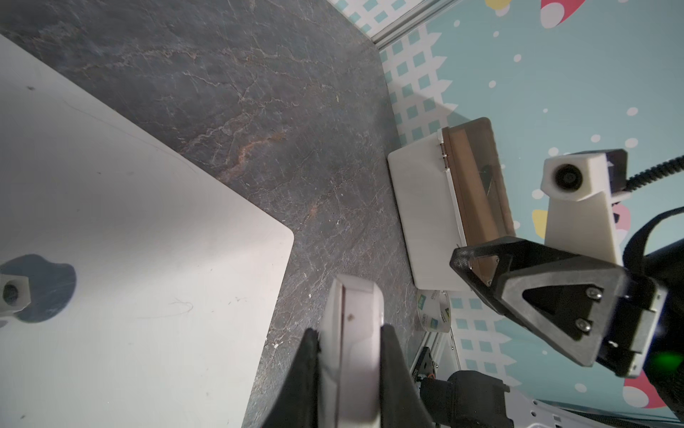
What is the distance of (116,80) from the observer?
0.589 ft

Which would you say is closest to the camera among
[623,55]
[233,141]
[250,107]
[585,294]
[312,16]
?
[585,294]

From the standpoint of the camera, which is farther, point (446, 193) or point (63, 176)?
point (446, 193)

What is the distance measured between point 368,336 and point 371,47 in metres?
0.72

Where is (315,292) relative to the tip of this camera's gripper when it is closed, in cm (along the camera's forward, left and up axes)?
(20.7, 3.8, -4.9)

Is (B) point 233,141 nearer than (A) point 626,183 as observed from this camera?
No

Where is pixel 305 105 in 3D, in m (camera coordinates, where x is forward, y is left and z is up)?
(0.360, 0.060, 0.144)

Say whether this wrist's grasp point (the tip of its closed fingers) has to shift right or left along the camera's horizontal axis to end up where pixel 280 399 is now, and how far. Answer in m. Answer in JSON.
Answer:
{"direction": "left", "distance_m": 0.017}

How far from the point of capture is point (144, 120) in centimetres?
18.9

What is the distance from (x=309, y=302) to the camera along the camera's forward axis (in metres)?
0.29

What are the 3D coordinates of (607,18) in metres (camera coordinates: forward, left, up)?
(0.471, -0.518, 0.351)

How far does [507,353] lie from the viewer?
0.66 meters

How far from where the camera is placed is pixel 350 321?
0.07 m

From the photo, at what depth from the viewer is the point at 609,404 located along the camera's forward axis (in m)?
0.55

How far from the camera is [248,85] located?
281 mm

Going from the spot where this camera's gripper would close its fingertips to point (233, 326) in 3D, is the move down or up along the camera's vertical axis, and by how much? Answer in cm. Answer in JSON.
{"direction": "down", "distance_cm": 4.5}

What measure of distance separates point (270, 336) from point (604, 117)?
720mm

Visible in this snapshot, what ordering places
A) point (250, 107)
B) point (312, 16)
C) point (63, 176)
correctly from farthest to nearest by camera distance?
point (312, 16), point (250, 107), point (63, 176)

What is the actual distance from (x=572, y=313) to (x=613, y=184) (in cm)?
9.6

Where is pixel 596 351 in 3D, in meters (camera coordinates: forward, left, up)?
(0.159, -0.167, -0.090)

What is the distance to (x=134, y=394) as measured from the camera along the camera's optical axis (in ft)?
0.49

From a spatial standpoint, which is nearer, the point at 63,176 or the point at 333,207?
the point at 63,176

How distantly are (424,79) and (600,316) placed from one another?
658 millimetres

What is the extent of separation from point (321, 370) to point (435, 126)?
2.314 ft

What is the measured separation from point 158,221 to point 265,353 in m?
0.15

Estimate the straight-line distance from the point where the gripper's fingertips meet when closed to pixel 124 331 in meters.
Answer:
0.15

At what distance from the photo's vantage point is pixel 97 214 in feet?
0.49
